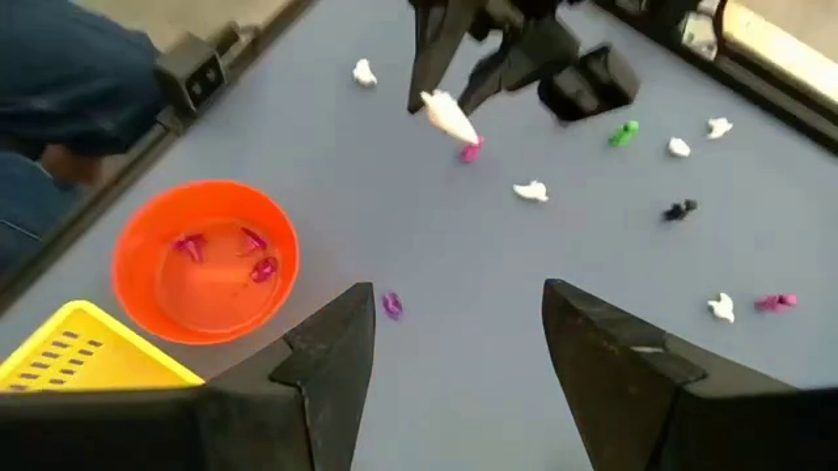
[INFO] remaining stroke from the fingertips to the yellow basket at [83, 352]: 13.5 cm
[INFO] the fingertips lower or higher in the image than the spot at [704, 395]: higher
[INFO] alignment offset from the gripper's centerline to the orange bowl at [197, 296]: left 17.7 cm, then down 10.1 cm
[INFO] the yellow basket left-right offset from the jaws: left 22.9 cm
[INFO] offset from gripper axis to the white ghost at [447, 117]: right 0.4 cm, then up 3.6 cm
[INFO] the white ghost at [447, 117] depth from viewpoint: 20.7 cm
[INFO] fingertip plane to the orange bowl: 18.7 cm
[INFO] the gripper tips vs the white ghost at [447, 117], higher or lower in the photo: lower
